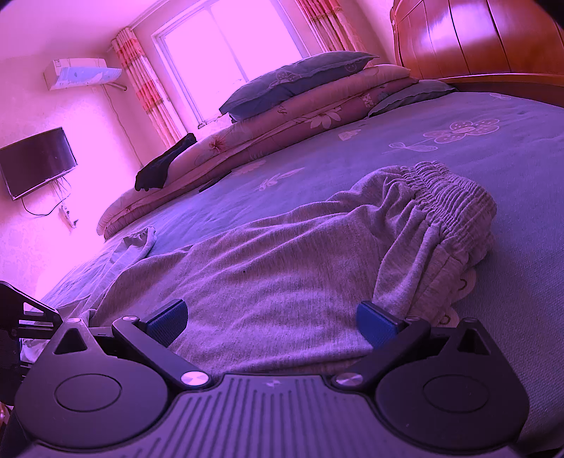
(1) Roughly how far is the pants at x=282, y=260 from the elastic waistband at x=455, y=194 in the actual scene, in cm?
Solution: They're about 15 cm apart.
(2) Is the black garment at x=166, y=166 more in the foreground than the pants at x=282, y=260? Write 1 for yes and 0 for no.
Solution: 0
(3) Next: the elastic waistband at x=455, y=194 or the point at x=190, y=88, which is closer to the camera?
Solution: Going with the elastic waistband at x=455, y=194.
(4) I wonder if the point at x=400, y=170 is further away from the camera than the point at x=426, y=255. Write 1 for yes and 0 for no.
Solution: 1
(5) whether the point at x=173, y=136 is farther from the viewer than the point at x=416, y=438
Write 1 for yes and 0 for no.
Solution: 1
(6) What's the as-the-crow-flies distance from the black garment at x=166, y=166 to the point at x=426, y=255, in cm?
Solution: 124 cm or so.
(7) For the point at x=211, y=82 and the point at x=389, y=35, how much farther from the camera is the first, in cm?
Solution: The gap is 96 cm.
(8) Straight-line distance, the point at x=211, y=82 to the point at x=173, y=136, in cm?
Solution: approx 72 cm
